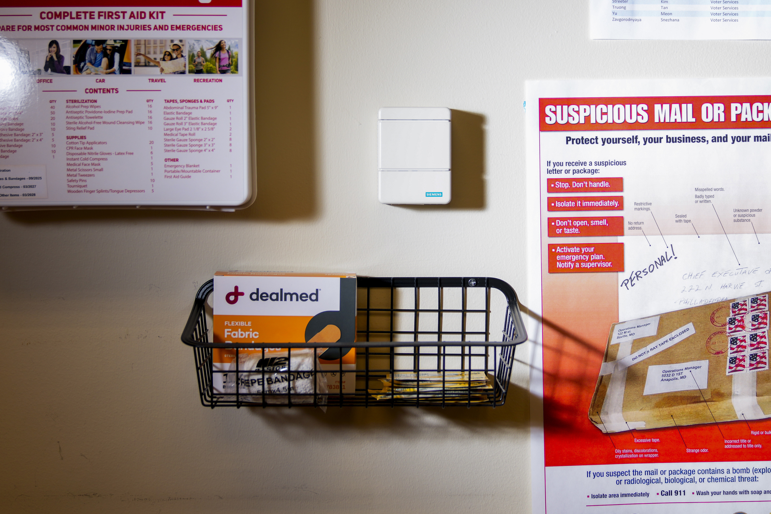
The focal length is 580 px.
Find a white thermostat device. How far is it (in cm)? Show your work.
Position in the image: (414, 155)
Endpoints: (414, 107), (415, 203)
Apparent span = sqrt((415 - 414)^2 + (203 - 107)^2) = 96 px
Actual span ≈ 8.4 cm
Distance = focal length * actual span / apparent span = 580 * 8.4 / 96 = 50.8 cm
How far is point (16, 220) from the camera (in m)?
0.53
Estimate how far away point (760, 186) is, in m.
0.53
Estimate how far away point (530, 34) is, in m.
0.53
